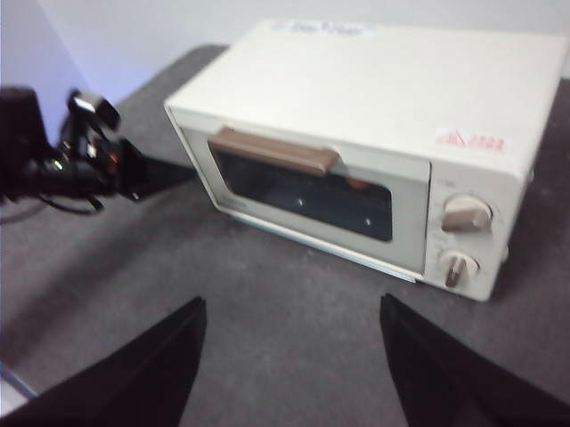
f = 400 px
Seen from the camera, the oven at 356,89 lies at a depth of 38.5cm.
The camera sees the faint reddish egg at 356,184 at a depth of 38.4cm.
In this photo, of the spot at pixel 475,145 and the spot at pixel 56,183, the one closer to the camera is the spot at pixel 475,145.
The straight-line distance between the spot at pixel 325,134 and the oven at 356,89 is 7.0cm.
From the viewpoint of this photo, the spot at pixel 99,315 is 51.0cm away.
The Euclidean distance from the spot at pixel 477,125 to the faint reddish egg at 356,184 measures 11.5cm.
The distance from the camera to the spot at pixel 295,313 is 46.3cm.
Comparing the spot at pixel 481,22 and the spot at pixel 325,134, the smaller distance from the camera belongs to the spot at pixel 325,134.
